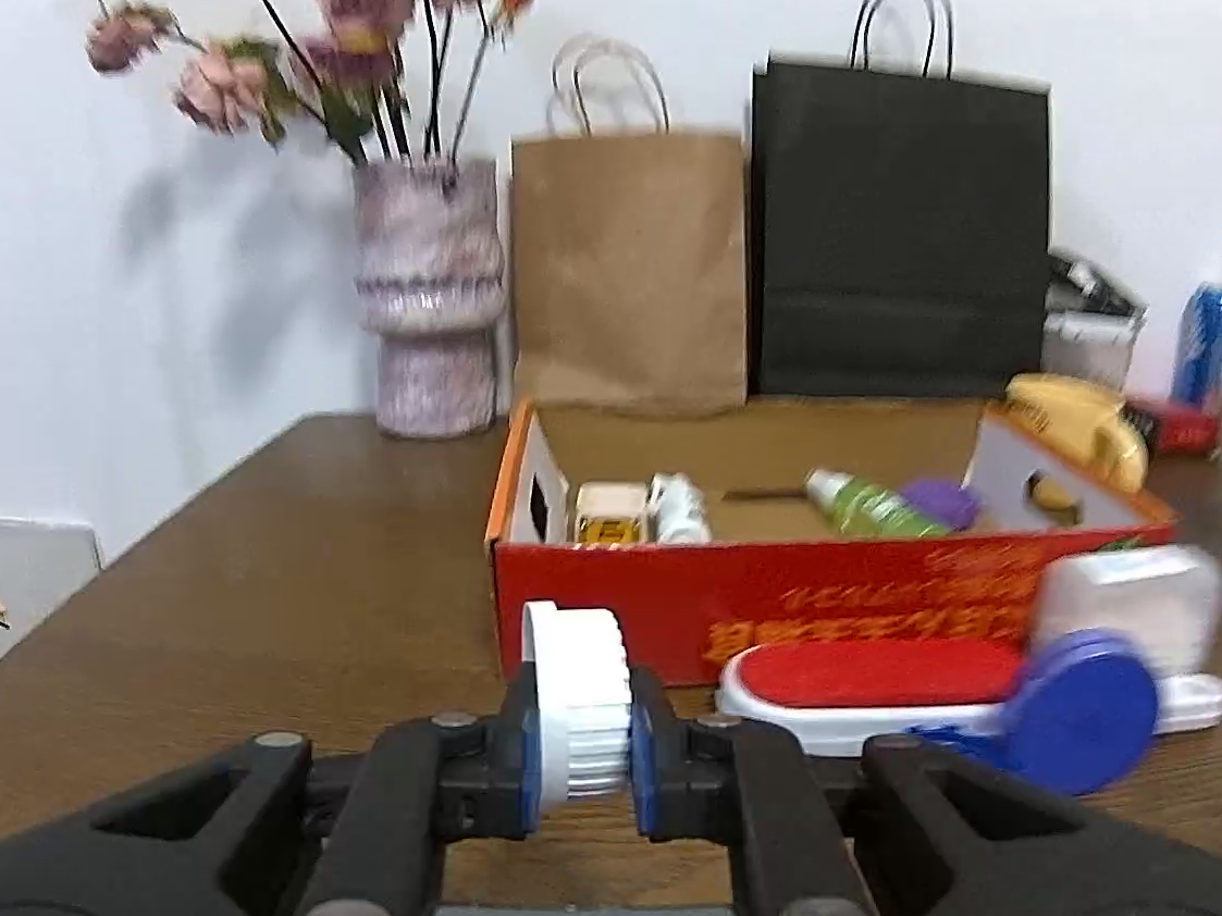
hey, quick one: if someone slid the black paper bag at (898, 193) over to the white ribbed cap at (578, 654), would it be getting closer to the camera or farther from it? Closer.
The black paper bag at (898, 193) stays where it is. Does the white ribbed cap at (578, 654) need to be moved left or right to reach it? Right.
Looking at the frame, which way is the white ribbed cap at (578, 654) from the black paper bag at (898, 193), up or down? Down.
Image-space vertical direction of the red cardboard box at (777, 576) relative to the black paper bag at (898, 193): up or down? Down.
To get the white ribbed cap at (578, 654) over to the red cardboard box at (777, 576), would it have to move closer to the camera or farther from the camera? Farther.
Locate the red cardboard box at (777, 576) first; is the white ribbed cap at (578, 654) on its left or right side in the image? Left.
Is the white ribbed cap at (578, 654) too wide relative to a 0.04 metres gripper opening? No.
